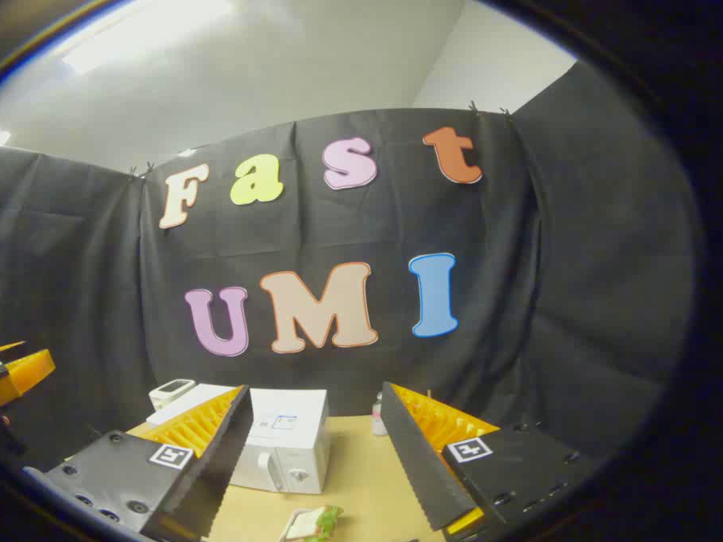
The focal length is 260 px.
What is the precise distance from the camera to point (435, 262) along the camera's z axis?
0.810m

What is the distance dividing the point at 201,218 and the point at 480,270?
3.455 ft

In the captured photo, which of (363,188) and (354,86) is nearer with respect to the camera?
(363,188)

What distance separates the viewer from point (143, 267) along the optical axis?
85.3 cm

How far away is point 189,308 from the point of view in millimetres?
830

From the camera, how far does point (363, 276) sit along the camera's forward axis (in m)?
0.812

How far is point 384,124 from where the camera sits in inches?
33.38

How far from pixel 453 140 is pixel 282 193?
692 mm

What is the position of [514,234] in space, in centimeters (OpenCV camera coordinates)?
(54.3, -14.5, 78.1)

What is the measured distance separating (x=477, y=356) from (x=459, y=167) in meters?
0.757

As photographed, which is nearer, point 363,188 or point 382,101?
point 363,188

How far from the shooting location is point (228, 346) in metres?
0.816

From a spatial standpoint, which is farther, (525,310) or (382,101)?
(382,101)

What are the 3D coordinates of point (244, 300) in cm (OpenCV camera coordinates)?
(-40.2, 11.4, 81.6)

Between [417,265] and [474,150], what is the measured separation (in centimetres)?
57.0

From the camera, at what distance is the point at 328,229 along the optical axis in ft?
2.705

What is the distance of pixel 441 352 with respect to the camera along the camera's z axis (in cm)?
80.6
